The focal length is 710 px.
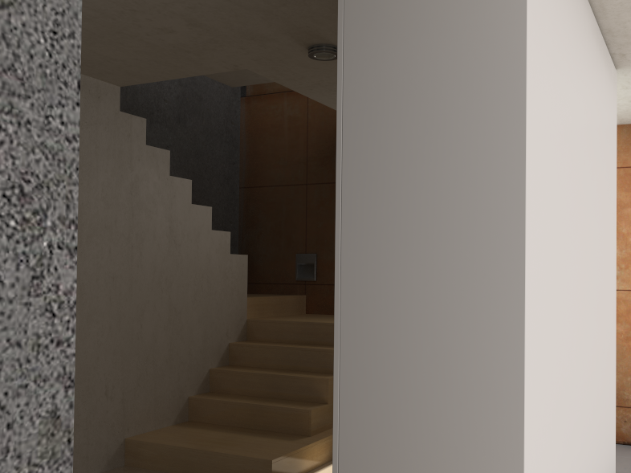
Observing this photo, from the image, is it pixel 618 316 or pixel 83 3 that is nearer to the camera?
pixel 83 3

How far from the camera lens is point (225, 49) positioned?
3936mm

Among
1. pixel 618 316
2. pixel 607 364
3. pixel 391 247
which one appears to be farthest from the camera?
pixel 618 316

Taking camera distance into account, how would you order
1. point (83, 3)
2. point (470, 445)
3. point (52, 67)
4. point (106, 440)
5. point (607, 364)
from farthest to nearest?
point (106, 440)
point (607, 364)
point (83, 3)
point (470, 445)
point (52, 67)

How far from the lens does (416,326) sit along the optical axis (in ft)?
6.92

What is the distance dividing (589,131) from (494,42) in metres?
1.27

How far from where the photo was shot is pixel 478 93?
206 cm

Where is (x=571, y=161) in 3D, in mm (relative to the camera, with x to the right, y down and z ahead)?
(975, -284, 2675)

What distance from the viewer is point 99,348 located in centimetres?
457

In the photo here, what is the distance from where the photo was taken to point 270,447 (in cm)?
449

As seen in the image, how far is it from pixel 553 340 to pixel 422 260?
0.58 meters

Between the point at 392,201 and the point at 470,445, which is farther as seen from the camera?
the point at 392,201

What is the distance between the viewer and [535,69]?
2.09 metres

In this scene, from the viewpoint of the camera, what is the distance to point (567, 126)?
2582 millimetres

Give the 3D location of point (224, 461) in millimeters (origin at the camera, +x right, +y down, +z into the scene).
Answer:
(-558, 1379, 4351)

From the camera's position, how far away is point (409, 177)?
2148 millimetres

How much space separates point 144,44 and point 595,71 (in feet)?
7.58

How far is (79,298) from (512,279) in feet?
10.4

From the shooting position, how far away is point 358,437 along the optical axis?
85.9 inches

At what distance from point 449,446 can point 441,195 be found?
2.41 ft

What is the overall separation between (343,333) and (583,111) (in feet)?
4.91

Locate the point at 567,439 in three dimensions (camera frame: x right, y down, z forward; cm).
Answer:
(92, 74, 255)

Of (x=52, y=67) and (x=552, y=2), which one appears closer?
(x=52, y=67)
